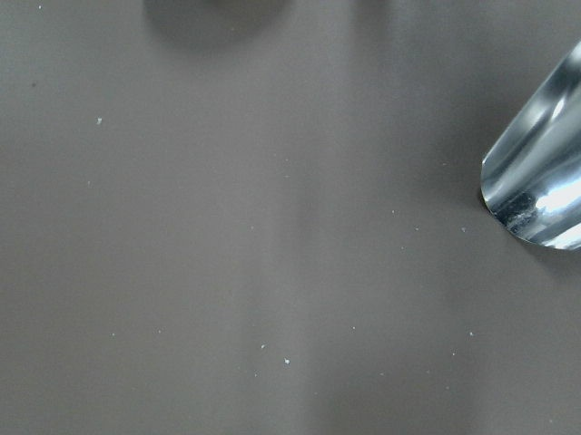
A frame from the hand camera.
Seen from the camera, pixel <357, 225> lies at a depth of 28 cm.
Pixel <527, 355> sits 25 cm from the camera.
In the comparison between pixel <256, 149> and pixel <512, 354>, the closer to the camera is pixel <512, 354>.
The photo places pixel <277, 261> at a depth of 30 cm.
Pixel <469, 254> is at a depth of 26 cm.
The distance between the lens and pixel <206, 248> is 31 cm.
